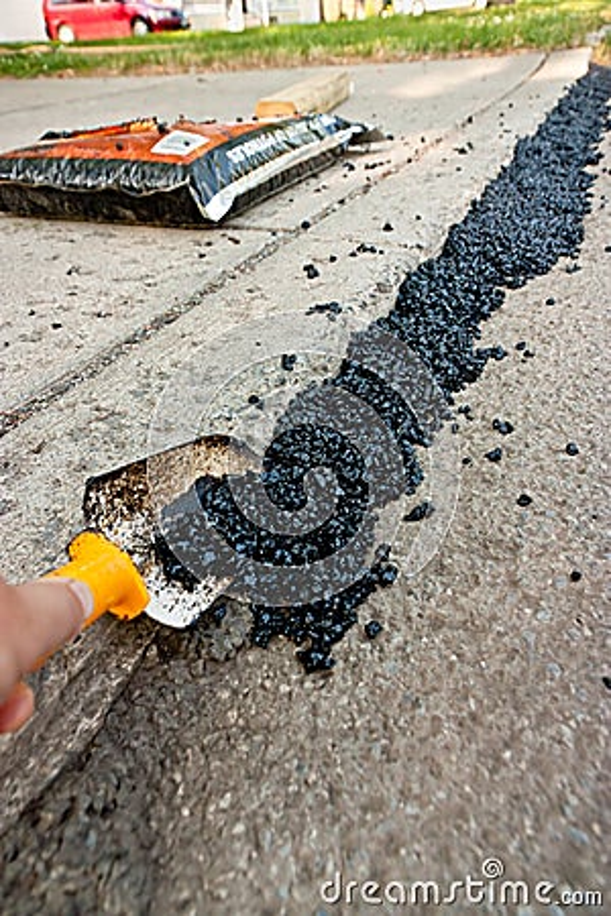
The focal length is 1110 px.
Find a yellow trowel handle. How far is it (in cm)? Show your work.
Location: (104, 577)
Opposite edges: (72, 542), (139, 613)
Apparent size = sqrt((139 - 72)^2 + (613 - 542)^2) = 98 px
Physical size: about 5.7 cm
Distance from the camera = focal length * physical size / apparent size = 1110 * 5.7 / 98 = 64.6 cm
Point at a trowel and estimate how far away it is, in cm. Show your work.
Location: (139, 540)
Opposite edges: (86, 625), (204, 436)
Apparent size = sqrt((204 - 86)^2 + (625 - 436)^2) = 223 px
Physical size: about 14.6 cm
Distance from the camera = focal length * physical size / apparent size = 1110 * 14.6 / 223 = 72.7 cm
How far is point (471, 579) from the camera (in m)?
0.73
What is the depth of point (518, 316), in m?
1.07
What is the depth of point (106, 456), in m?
0.81
